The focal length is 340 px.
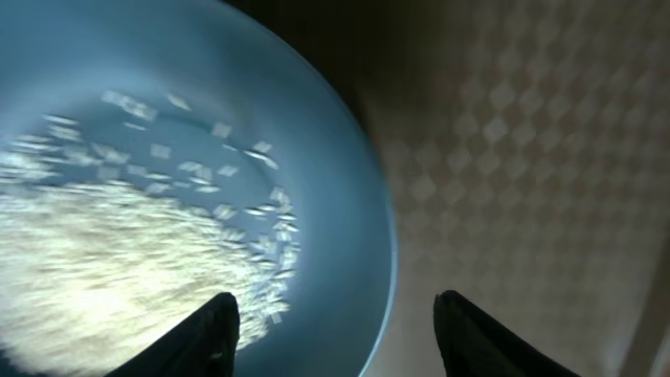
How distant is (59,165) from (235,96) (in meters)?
0.081

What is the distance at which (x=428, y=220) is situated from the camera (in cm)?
18.6

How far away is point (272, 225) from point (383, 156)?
0.214ft

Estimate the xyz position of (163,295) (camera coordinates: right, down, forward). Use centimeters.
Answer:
(-8.2, 5.0, 16.0)

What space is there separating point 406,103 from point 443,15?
0.145 feet

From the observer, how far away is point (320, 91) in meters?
0.115

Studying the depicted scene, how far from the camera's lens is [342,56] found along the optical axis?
158mm

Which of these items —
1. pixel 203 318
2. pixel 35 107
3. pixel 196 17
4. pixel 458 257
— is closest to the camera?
pixel 203 318

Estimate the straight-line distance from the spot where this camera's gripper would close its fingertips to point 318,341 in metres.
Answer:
0.078

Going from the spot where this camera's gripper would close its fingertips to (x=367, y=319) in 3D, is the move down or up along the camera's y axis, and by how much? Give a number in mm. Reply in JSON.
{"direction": "down", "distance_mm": 21}

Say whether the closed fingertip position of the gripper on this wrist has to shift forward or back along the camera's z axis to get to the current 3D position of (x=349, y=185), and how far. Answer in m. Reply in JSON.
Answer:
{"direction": "forward", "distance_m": 0.042}

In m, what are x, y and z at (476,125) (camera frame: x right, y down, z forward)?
(0.073, -0.034, 0.178)

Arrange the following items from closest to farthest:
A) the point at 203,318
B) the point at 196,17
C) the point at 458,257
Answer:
the point at 203,318, the point at 196,17, the point at 458,257

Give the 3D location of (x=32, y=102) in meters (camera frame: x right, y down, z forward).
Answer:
(-0.122, -0.035, 0.134)

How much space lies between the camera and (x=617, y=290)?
22.4cm

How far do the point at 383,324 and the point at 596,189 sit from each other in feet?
0.527

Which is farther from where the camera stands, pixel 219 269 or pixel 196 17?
pixel 219 269

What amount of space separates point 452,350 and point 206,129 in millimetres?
130

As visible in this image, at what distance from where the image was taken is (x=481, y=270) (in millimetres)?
200

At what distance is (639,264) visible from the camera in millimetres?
222

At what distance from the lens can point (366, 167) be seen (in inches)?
4.88

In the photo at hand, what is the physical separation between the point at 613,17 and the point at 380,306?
193 mm

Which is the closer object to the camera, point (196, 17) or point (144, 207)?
point (196, 17)

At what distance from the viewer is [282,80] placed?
0.402 feet

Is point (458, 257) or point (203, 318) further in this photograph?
point (458, 257)

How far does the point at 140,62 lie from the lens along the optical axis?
13.6 centimetres

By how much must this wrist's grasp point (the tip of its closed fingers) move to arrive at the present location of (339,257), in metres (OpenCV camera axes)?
(0.002, -0.003, 0.061)
